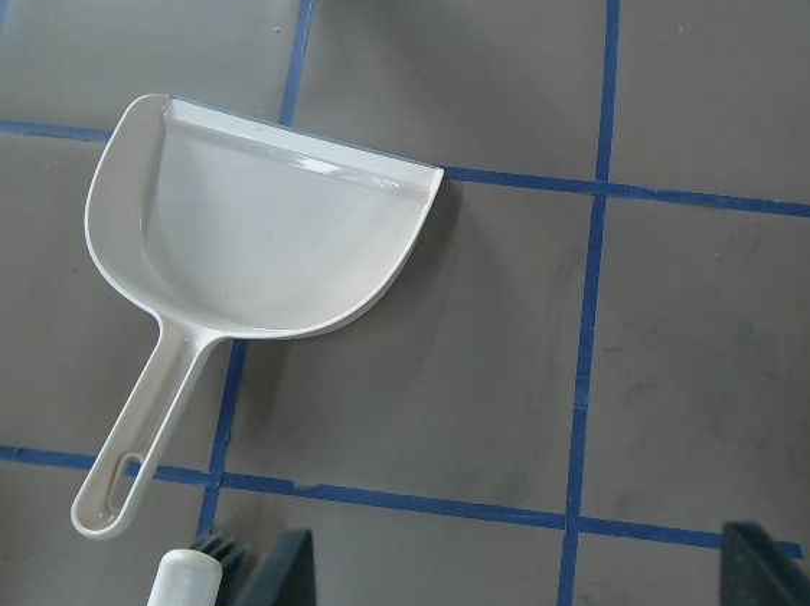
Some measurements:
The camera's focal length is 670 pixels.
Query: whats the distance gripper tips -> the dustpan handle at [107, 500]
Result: approximately 36.1 cm
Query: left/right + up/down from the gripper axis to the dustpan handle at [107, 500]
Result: 23.9 cm left, then 9.3 cm down
